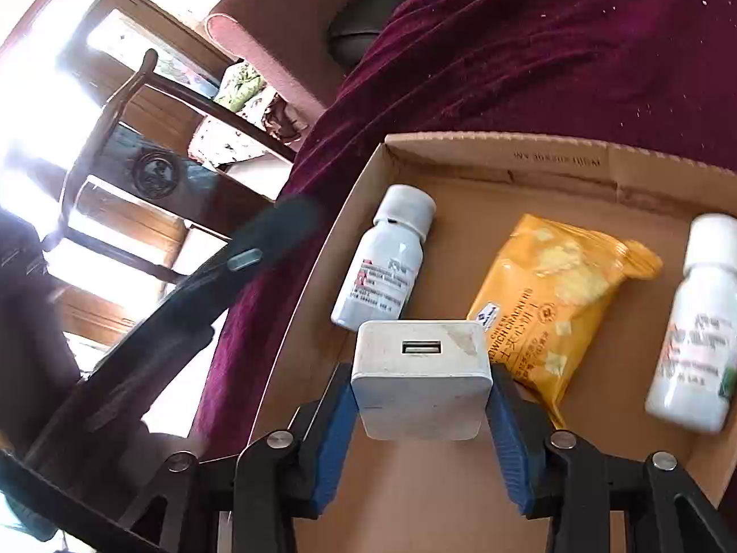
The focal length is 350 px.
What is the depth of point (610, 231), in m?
0.141
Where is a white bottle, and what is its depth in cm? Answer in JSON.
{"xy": [384, 267], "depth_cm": 16.3}
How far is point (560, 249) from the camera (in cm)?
12.5
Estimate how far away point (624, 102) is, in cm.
15.6
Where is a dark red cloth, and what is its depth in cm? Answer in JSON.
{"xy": [545, 28], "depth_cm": 20.0}
